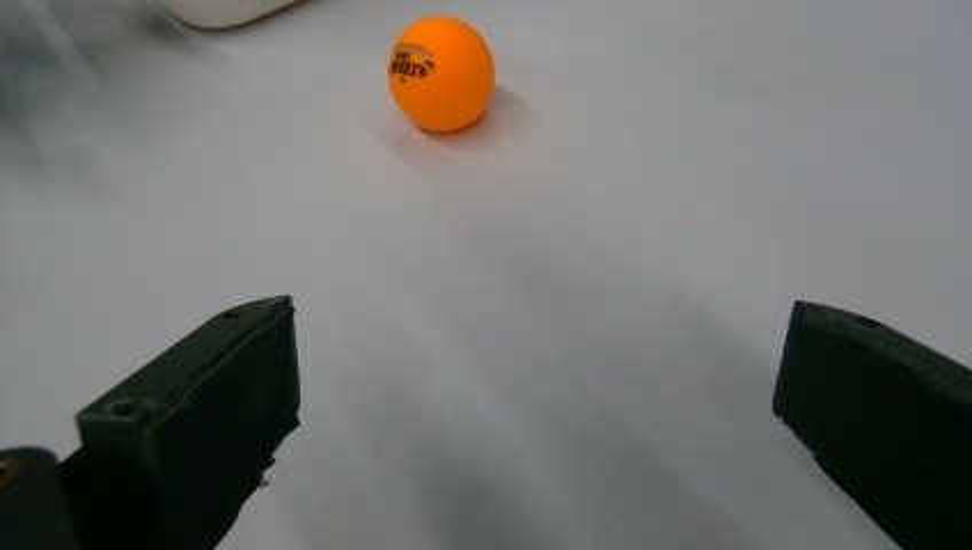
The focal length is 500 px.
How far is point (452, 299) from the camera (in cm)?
15.4
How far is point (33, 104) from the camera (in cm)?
23.2
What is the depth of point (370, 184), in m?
0.185
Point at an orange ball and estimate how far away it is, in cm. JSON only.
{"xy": [441, 60], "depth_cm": 16.9}
